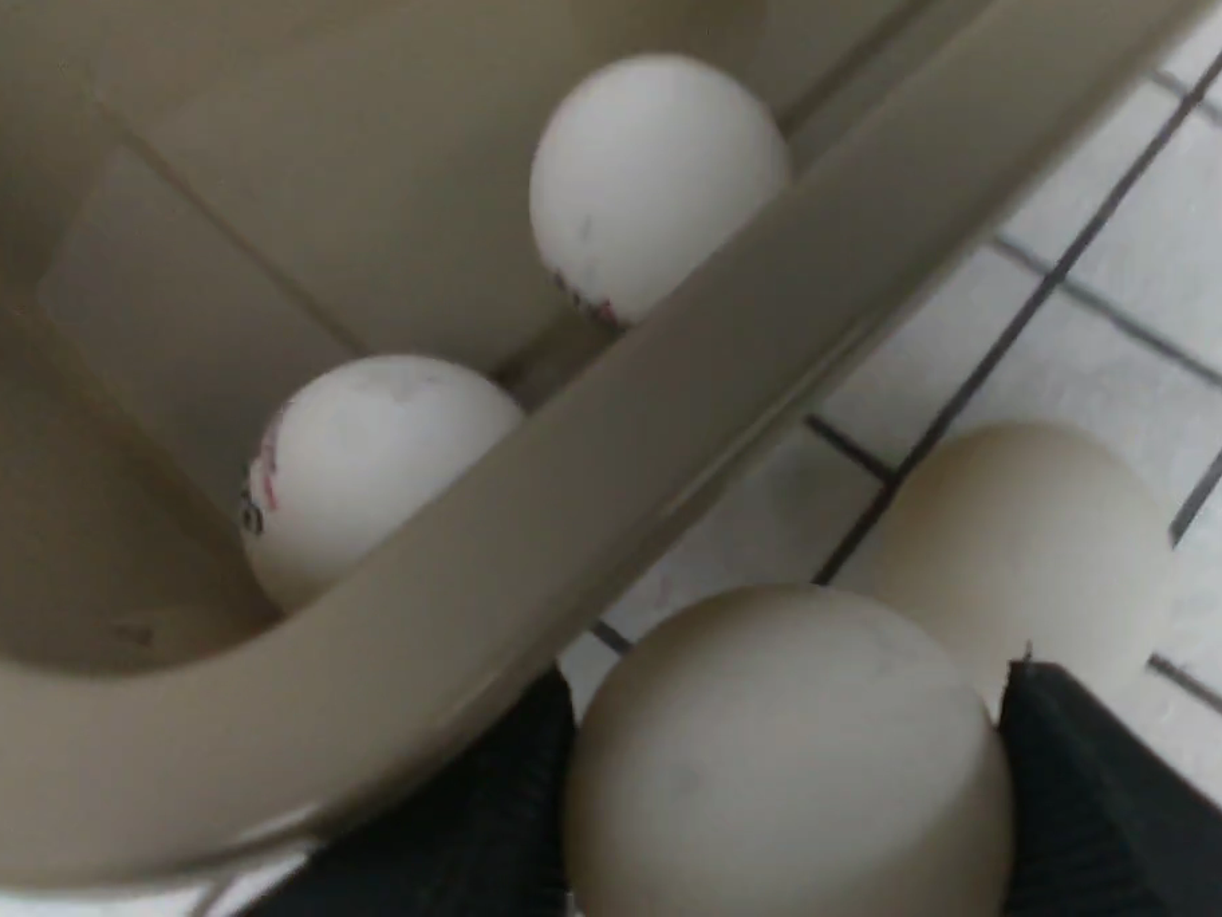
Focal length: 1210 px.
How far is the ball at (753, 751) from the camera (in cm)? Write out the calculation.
Physical size: about 3.6 cm
Edge pixels: (575, 751), (1002, 751)
Apparent size = 1002 - 575 = 427 px
Depth = focal length * physical size / apparent size = 1210 * 3.6 / 427 = 10.2 cm
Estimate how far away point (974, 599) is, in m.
0.172
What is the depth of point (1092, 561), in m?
0.176
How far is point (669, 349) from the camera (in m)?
0.088
